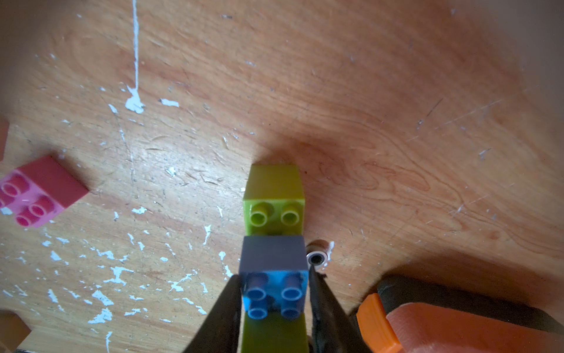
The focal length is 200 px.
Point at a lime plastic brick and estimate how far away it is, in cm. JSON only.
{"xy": [273, 199], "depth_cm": 9.8}
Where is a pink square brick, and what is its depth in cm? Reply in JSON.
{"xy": [48, 199], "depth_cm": 12.3}
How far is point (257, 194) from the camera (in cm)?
10.2
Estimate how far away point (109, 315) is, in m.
0.210
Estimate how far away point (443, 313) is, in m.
0.147
